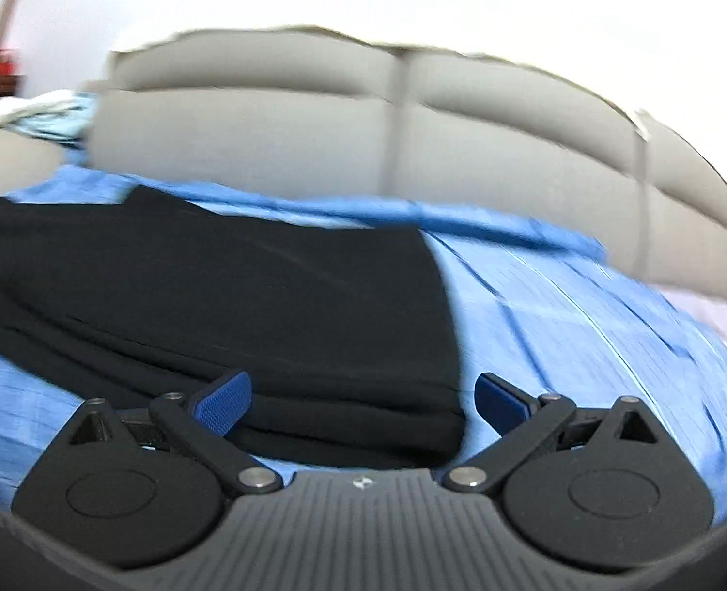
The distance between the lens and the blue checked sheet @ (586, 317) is 31.2 cm.
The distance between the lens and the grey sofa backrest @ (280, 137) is 59.3 cm.
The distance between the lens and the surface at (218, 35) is 56.9 cm.
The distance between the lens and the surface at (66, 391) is 12.7 cm.
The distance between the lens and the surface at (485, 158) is 65.0 cm.
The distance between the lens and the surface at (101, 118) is 57.6 cm.
